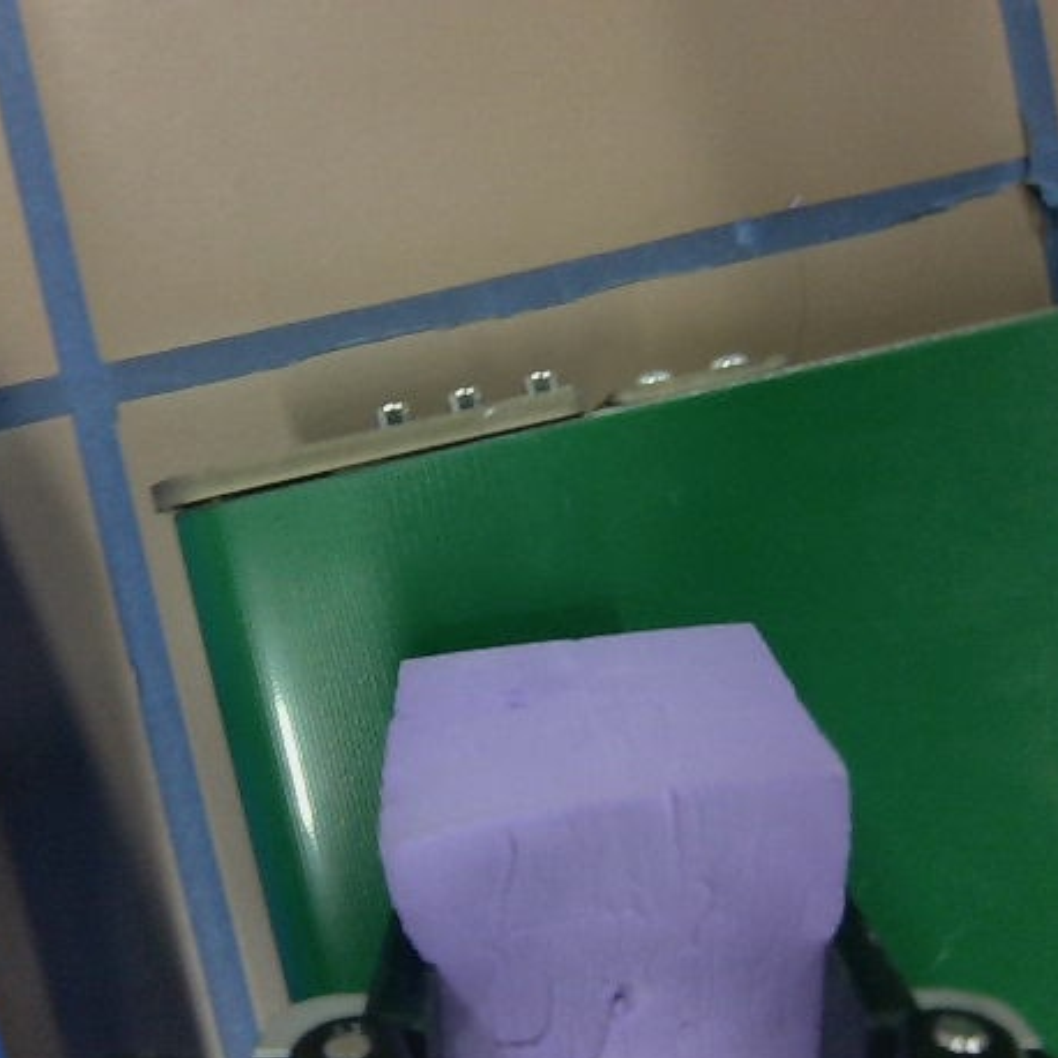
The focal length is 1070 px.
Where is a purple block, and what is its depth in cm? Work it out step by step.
Pixel: (613, 814)
Opposite edges: (386, 867), (844, 867)
Size in the image = 844 − 386 = 458 px
Real size ≈ 5.8 cm
Depth = focal length × real size / size in the image = 1070 × 5.8 / 458 = 13.6 cm
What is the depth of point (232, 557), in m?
0.193
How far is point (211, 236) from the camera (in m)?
0.258
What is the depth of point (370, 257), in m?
0.259
